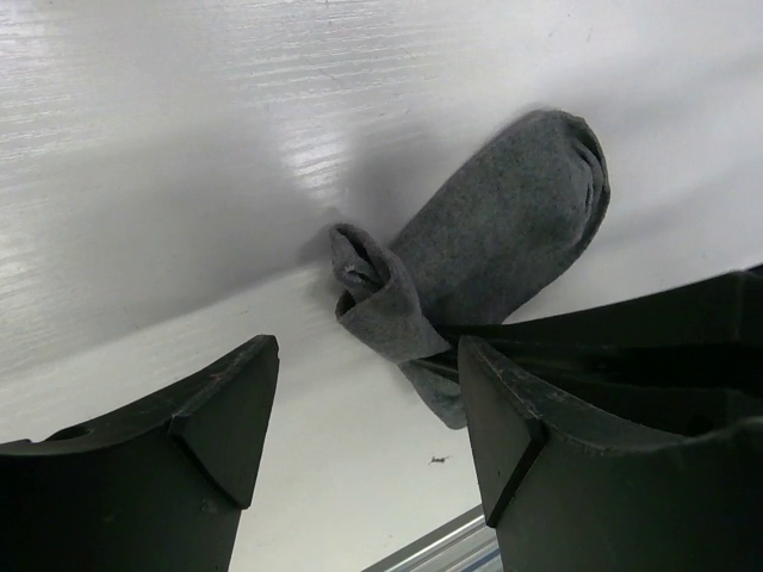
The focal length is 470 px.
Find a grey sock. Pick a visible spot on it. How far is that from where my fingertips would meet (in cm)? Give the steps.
Where the fingertips would meet: pixel (366, 343), depth ≈ 14.9 cm
Grey sock: pixel (518, 213), depth ≈ 20.7 cm
Forward = object depth - fingertip depth = 20.7 - 14.9 = 5.8 cm
Right of the fingertips ≈ 6.5 cm
Down from the fingertips ≈ -5.1 cm
Straight-line distance = √(forward² + right² + down²) = √(5.8² + 6.5² + (-5.1)²) = 10.1 cm
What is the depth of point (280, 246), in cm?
16.7
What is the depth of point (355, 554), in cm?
28.3
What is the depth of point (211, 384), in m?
0.10
